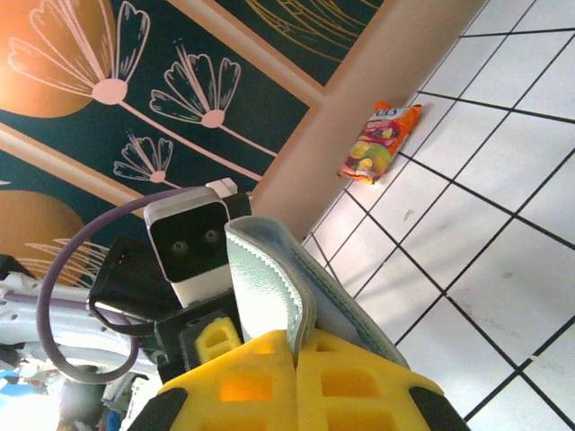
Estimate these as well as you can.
### The snack packet: how long? Tell me briefly.
Roughly 12.4 cm.

